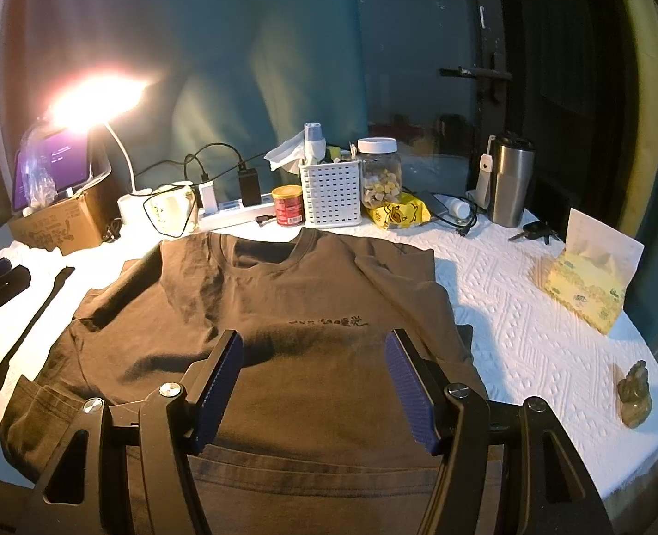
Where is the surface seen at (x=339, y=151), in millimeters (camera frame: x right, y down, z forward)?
(20, -204, 477)

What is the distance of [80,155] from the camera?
15.94 inches

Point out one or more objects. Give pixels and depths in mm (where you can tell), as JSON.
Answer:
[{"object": "steel tumbler", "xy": [509, 183], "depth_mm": 410}, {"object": "red can", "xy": [289, 206], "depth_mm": 487}, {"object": "small figurine", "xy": [635, 396]}, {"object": "tissue pack", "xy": [590, 285]}, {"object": "jar", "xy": [380, 174], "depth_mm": 443}, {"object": "white basket", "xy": [332, 193], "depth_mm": 458}]

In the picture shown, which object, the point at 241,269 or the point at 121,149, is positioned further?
the point at 121,149

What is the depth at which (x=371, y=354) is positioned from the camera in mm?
259

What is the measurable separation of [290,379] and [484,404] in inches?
8.24

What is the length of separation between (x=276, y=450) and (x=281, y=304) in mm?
173

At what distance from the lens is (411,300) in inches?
11.71

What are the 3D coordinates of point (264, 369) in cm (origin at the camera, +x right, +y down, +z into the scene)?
(-6.2, 9.9, 25.8)

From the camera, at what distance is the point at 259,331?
0.282m

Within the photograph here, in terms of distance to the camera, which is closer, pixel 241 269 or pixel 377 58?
pixel 241 269

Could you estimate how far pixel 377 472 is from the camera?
0.550 feet

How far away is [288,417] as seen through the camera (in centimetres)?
21.5

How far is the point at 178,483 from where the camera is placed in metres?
0.040

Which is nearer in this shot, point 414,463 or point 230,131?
point 414,463

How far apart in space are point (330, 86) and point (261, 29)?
0.519 feet

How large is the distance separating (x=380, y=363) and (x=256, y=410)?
0.119 m

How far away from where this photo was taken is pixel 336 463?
178 millimetres
